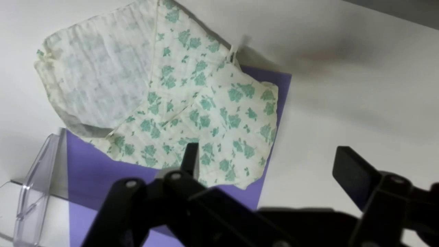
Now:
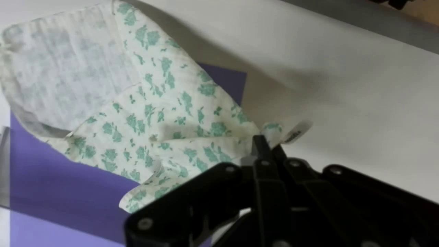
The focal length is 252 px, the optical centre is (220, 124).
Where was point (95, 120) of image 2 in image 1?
[133, 119]
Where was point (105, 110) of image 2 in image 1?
[143, 109]
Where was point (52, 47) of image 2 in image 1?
[89, 52]
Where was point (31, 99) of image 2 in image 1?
[73, 103]
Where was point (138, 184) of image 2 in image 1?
hidden
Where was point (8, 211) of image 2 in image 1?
[67, 202]
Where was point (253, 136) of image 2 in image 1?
moved
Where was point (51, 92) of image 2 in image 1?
[92, 95]
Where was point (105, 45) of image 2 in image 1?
[138, 46]
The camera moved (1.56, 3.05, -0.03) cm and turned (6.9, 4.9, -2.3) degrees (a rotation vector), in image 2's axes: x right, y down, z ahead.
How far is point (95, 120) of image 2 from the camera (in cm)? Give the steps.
Match in image 1: (133, 119)
Lens distortion: small
Corrected for the turn = (133, 119) rotated by (-6.9, -4.9, 2.3) degrees = (107, 146)
Disparity in y = 146 - 120 = 26 px
Pixels from centre = 146 - 124 = 22 px
Depth = (focal length * move down - pixels from centre * move ahead) / disparity = (252 * 3.05 - 22 * (-0.03)) / 26 = (768.6 - (-0.66)) / 26 = 769.26 / 26 = 29.6 cm
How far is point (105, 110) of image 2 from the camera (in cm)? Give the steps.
Match in image 1: (143, 109)
Lens distortion: small
Corrected for the turn = (143, 109) rotated by (-6.9, -4.9, 2.3) degrees = (119, 136)
Disparity in y = 136 - 110 = 26 px
Pixels from centre = 136 - 124 = 12 px
Depth = (focal length * move down - pixels from centre * move ahead) / disparity = (252 * 3.05 - 12 * (-0.03)) / 26 = (768.6 - (-0.36)) / 26 = 768.96 / 26 = 29.6 cm
